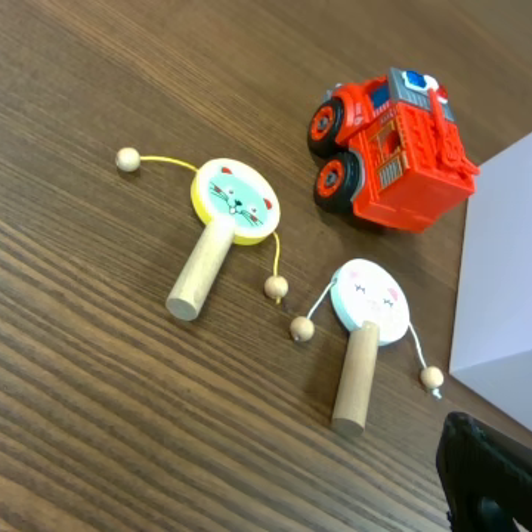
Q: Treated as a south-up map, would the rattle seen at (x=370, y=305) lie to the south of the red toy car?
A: no
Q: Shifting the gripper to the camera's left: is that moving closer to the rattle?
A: no
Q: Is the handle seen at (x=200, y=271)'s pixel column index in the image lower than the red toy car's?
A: yes
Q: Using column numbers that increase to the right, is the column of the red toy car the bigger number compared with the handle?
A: yes
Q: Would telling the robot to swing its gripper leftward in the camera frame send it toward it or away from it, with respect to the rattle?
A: away from it
